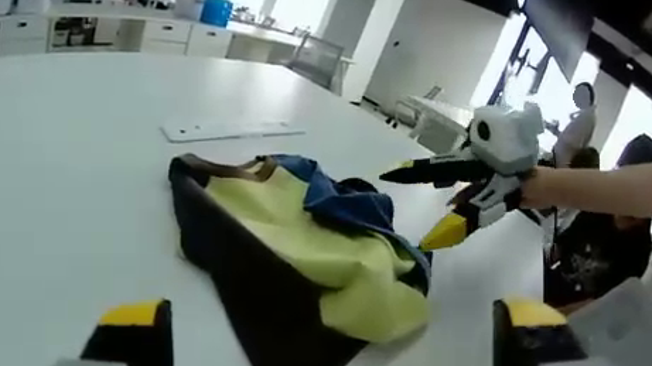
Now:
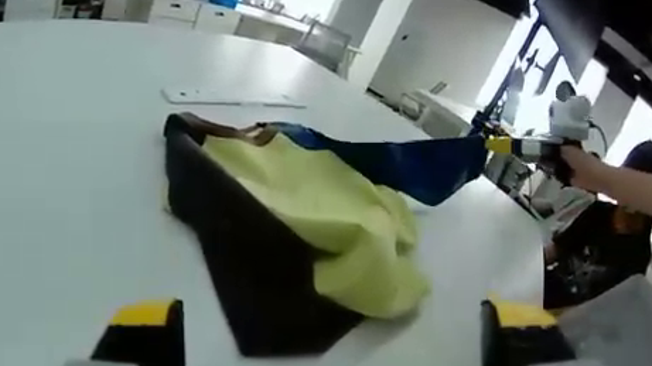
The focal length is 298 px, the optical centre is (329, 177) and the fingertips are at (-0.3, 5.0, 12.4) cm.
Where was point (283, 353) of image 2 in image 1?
out of view
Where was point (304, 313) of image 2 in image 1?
[313, 343]
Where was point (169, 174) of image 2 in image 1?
[178, 220]
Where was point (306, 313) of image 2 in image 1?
[314, 343]
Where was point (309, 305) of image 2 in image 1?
[316, 336]
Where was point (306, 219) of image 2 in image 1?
[308, 259]
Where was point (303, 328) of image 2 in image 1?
[312, 357]
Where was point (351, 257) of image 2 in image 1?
[352, 291]
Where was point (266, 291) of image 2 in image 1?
[277, 326]
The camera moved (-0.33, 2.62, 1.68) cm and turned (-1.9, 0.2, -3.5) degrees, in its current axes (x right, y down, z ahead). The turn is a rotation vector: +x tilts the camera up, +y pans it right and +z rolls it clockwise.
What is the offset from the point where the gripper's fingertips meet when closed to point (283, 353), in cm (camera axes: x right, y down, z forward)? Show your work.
In image 1: out of view, so can't triangulate
Depth ≈ 16.7 cm
Right of the camera ≈ -3.0 cm
Down from the camera ≈ 11.4 cm
Offset = (right, down, depth) - fingertips = (-3.0, 11.4, 16.7) - (-0.3, 5.0, 12.4) = (-2.7, 6.4, 4.3) cm
Between the fingers? no
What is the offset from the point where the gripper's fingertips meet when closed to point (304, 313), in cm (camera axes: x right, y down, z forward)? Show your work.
In image 1: (313, 343)
Lens distortion: too large to triangulate
Depth ≈ 19.2 cm
Right of the camera ≈ -1.7 cm
Down from the camera ≈ 9.4 cm
Offset = (right, down, depth) - fingertips = (-1.7, 9.4, 19.2) - (-0.3, 5.0, 12.4) = (-1.4, 4.4, 6.8) cm
Between the fingers? no
